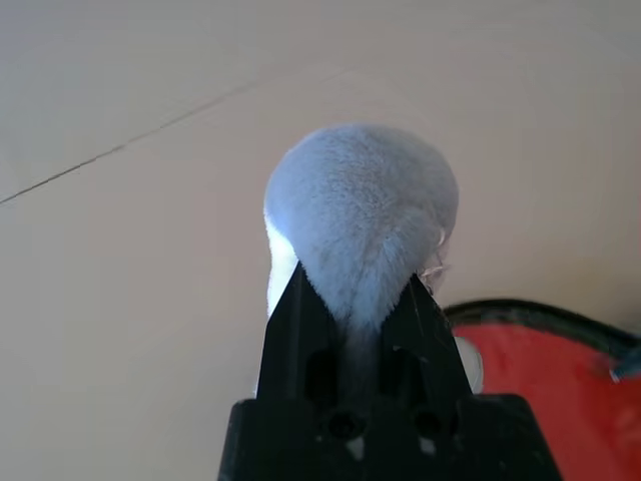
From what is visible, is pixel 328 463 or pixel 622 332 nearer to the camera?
pixel 328 463

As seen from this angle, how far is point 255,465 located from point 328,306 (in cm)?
4.1

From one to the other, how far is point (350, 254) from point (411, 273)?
0.054ft

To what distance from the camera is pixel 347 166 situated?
106 mm

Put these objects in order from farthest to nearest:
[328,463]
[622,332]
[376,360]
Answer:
[622,332]
[376,360]
[328,463]

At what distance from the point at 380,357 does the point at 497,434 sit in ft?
0.10

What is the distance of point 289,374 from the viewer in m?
0.07

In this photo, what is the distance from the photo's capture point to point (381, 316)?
0.09m

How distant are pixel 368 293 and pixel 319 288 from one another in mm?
11

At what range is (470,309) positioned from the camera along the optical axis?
215 millimetres

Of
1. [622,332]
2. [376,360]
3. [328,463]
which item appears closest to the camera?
[328,463]

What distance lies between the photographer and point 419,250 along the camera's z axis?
10.1 centimetres

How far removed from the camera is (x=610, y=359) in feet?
0.65

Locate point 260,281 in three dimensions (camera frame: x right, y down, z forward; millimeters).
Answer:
(-34, 22, 229)

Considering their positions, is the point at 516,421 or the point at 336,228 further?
the point at 336,228

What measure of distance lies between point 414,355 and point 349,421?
0.066ft

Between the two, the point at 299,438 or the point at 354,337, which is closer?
the point at 299,438

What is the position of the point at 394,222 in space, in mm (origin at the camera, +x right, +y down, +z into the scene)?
(19, -5, 101)

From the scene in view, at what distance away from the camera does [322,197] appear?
102 millimetres

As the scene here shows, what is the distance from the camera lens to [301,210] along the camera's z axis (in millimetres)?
103

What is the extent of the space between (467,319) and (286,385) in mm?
166

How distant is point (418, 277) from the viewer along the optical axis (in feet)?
0.33

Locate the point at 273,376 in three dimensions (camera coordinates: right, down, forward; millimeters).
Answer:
(-9, 25, 75)
